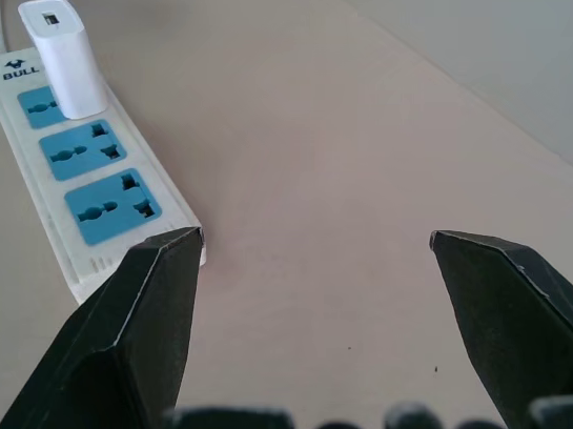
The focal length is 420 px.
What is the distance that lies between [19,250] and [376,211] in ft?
0.61

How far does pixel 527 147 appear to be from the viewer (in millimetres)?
275

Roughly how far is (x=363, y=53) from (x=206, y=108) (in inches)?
5.37

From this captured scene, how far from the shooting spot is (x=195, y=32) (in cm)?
31.7

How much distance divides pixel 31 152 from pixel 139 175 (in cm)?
5.6

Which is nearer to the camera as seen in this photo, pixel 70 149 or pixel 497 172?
pixel 70 149

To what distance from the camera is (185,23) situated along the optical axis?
0.32 metres

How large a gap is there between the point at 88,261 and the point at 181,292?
10.2 cm

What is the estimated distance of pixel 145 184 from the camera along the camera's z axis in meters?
0.19

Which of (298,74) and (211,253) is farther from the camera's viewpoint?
(298,74)

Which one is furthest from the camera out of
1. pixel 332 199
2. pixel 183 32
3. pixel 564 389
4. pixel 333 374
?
pixel 183 32

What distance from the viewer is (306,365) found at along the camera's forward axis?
18.2 cm

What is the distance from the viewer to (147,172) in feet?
0.63

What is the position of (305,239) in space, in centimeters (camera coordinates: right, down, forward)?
(1.0, 1.3, 21.9)

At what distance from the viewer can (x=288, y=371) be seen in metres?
0.18

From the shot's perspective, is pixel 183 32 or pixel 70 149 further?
pixel 183 32

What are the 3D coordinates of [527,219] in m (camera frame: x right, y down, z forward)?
(0.139, 0.003, 0.239)

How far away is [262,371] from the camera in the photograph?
178mm

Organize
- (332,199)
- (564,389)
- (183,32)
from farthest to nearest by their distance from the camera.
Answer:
1. (183,32)
2. (332,199)
3. (564,389)

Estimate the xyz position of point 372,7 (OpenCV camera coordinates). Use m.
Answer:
(0.080, -0.193, 0.380)

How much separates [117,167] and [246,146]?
0.272 ft

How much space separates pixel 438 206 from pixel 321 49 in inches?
6.23

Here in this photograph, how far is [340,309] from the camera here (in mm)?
198
